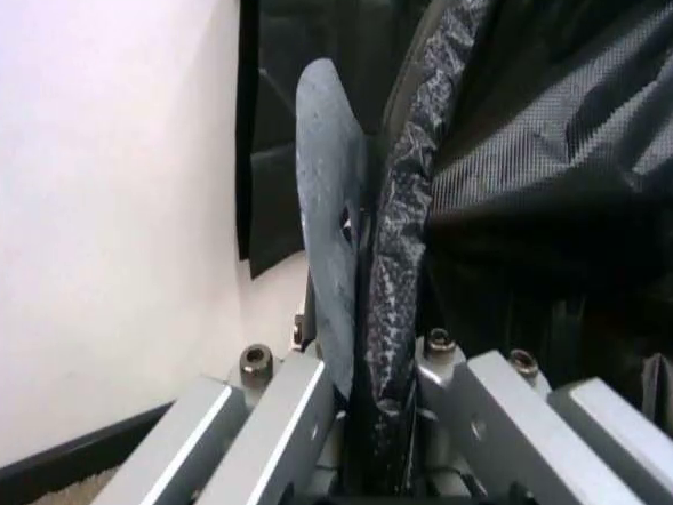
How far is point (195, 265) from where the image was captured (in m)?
0.432

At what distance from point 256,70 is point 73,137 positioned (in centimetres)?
16.3

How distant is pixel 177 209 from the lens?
0.389 metres

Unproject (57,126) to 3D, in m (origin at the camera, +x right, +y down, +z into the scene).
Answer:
(-0.230, -0.078, 0.297)

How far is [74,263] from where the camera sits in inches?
13.64

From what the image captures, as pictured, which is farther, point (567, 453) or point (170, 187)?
point (170, 187)

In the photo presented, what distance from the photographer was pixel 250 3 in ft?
1.138

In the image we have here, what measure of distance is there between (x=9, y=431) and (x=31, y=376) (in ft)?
0.183

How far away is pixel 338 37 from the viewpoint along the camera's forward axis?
1.250ft

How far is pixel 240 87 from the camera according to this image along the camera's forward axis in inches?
15.05

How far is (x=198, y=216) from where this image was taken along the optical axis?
40.9 cm

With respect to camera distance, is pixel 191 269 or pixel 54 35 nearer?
pixel 54 35

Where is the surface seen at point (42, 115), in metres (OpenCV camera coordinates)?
(-0.236, -0.082, 0.289)

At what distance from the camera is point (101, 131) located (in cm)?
31.7

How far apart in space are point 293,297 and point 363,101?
23.3 centimetres

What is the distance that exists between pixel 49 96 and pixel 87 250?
0.112 meters

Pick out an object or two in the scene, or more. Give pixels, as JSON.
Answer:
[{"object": "garbage bag", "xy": [407, 224]}]

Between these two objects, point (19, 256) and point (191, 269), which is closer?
point (19, 256)
